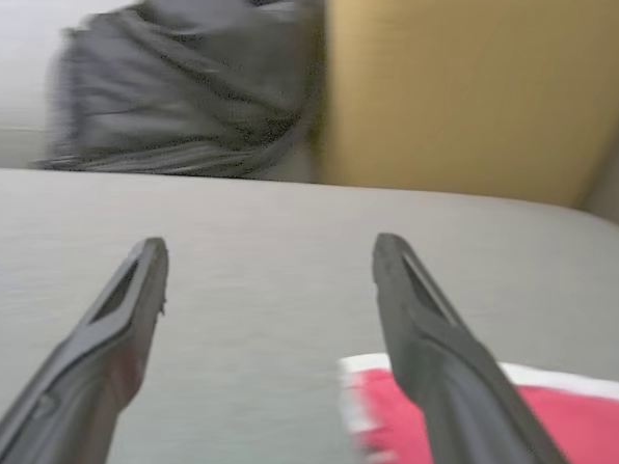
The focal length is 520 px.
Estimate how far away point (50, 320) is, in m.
0.262
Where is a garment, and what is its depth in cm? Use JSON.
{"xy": [189, 69], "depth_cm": 52.6}
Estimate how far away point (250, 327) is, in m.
0.275
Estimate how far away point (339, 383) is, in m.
0.252
